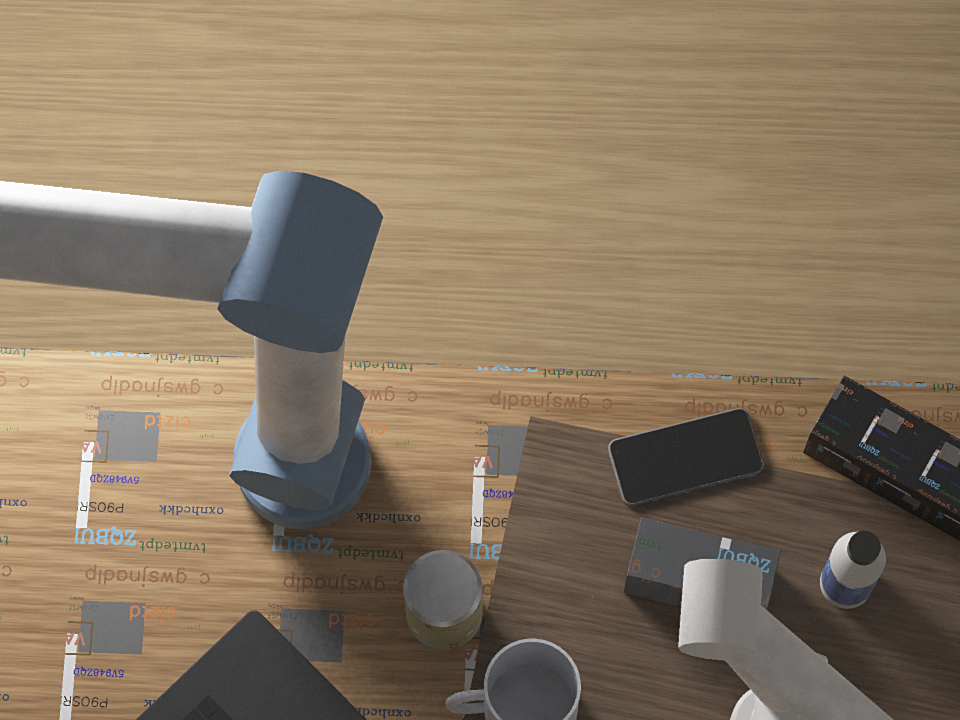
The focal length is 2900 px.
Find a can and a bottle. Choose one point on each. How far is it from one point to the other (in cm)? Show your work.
Can: at (443, 599), depth ≈ 270.9 cm
Bottle: at (853, 569), depth ≈ 270.5 cm
Offset in the image plane ≈ 38.3 cm
Depth offset = 270.9 − 270.5 = 0.4 cm
Total distance = √(offset in the image plane² + depth offset²) = √(38.3² + 0.4²) = 38.3 cm
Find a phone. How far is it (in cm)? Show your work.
Pixel: (685, 457)
Edges: (615, 475), (756, 439)
Span in pixels = √((756 − 615)² + (475 − 439)²) = 146 px
True span ≈ 14.5 cm
Depth = focal length × true span ÷ span in pixels = 2900 × 14.5 ÷ 146 = 288.0 cm
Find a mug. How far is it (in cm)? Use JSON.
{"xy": [525, 685], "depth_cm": 278.9}
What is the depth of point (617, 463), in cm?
285.3
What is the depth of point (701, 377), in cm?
289.1
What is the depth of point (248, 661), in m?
2.791
